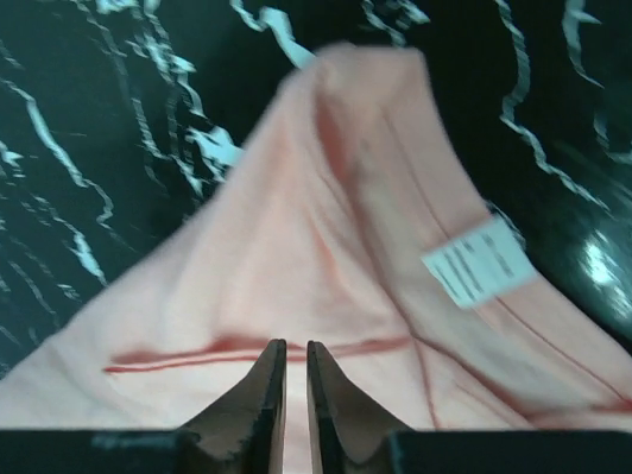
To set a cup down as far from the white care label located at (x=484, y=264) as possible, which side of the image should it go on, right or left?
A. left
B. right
A. left

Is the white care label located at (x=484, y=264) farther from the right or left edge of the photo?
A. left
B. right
A. left

